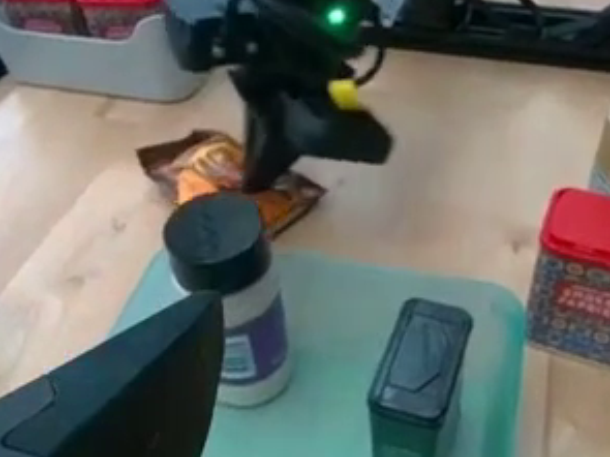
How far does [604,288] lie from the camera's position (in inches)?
12.35

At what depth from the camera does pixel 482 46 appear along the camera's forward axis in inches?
22.65

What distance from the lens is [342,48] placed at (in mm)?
355

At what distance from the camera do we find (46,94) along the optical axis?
59.1cm

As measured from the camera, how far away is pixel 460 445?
1.071 feet

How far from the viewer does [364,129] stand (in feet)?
1.169

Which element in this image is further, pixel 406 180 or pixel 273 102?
pixel 406 180

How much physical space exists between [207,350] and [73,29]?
0.524 meters

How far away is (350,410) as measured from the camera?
34.8 cm

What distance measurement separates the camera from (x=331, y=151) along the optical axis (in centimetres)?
35.1

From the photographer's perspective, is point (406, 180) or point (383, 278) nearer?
point (383, 278)

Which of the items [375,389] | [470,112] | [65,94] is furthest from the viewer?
[65,94]

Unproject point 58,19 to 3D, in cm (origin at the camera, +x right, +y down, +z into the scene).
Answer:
(-19.8, -16.9, 55.6)

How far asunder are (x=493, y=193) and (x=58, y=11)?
371mm

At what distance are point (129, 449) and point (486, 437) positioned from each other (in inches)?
11.21

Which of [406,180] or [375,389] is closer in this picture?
[375,389]

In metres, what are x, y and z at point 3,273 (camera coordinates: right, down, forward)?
(-0.190, 0.029, 0.442)

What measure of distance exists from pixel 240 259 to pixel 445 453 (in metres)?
0.127

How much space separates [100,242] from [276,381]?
17.4cm

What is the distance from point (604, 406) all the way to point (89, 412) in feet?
1.069

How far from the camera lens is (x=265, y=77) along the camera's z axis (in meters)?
0.386

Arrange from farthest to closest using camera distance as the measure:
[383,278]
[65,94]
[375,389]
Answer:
[65,94] → [383,278] → [375,389]

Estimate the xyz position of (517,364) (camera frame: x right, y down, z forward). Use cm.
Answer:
(9.3, 5.9, 28.5)
